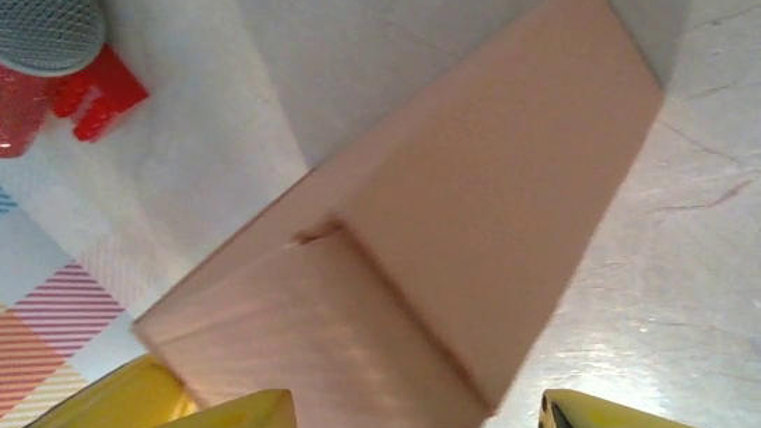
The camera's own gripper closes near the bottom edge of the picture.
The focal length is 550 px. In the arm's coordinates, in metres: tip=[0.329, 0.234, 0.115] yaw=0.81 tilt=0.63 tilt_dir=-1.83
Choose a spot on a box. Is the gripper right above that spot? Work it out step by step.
Box: at (428, 253)
Spot straight below the gripper: (607, 124)
Error right in the image ≈ -0.004 m
Error up in the image ≈ 0.028 m (measured in the arm's xy plane; from this camera angle, the point appears below the landing spot)
Image right, in the arm's axes = (cos(yaw), sin(yaw)) = (cos(0.81), sin(0.81)) = (0.689, 0.724)
Image up, in the arm's axes = (-sin(yaw), cos(yaw)) = (-0.724, 0.689)
Move = error right * image right + error up * image up = -0.004 * (0.689, 0.724) + 0.028 * (-0.724, 0.689) = (-0.023, 0.016) m
Goal = tip + move = (0.329, 0.234) + (-0.023, 0.016) = (0.306, 0.250) m
Distance to move = sqrt((-0.023)^2 + 0.016^2) = 0.028 m
Lined up (within 0.02 m)? 0.028 >= 0.02, so no
